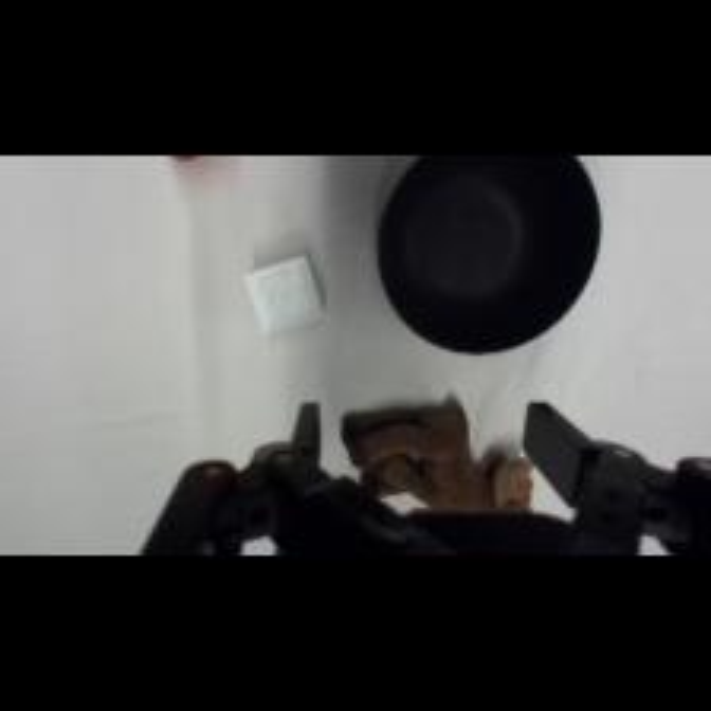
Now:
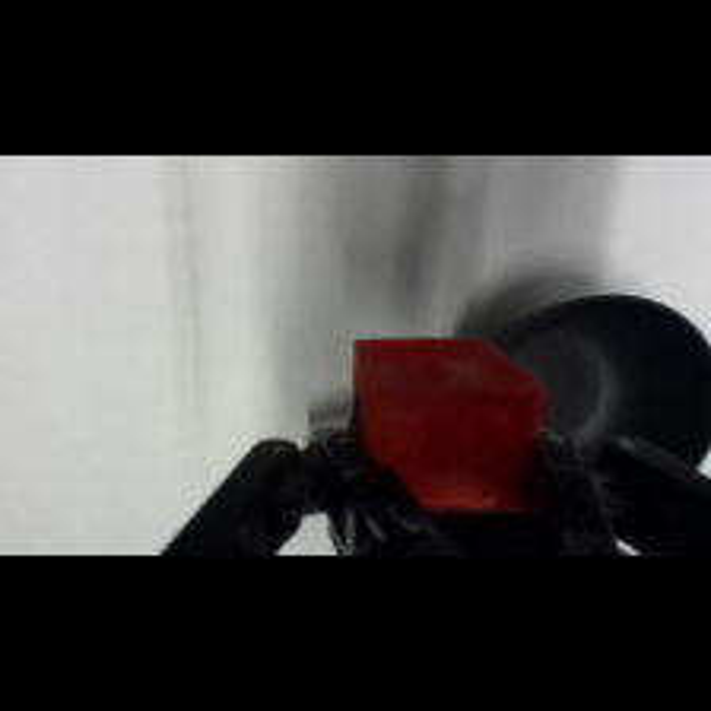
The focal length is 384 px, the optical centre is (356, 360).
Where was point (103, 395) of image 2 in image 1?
[68, 234]
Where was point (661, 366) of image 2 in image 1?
[557, 209]
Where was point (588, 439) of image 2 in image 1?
[500, 288]
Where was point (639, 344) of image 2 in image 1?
[540, 190]
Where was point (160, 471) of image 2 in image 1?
[122, 310]
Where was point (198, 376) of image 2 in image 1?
[153, 218]
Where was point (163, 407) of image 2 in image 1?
[123, 248]
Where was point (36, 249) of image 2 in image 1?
out of view
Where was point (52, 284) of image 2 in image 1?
out of view
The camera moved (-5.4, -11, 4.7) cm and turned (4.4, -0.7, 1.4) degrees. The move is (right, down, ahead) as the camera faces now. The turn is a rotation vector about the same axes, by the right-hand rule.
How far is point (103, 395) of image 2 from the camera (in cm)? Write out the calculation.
Same point in image 1: (68, 234)
Lens distortion: small
Without the rotation = (68, 234) rotated by (-4.4, 0.7, -1.4) degrees = (79, 274)
Shift in y = 274 - 395 = -121 px
Pixels from centre = 274 - 360 = -86 px
Depth = (focal length * move down - pixels from centre * move ahead) / shift = (384 * (-11) - (-86) * 4.7) / (-121) = (-4224 - (-404.2)) / (-121) = -3819.8 / (-121) = 31.6 cm
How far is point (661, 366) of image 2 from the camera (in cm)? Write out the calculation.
Same point in image 1: (557, 209)
Lens distortion: small
Without the rotation = (557, 209) rotated by (-4.4, 0.7, -1.4) degrees = (554, 237)
Shift in y = 237 - 366 = -129 px
Pixels from centre = 237 - 360 = -123 px
Depth = (focal length * move down - pixels from centre * move ahead) / shift = (384 * (-11) - (-123) * 4.7) / (-129) = (-4224 - (-578.1)) / (-129) = -3645.9 / (-129) = 28.3 cm
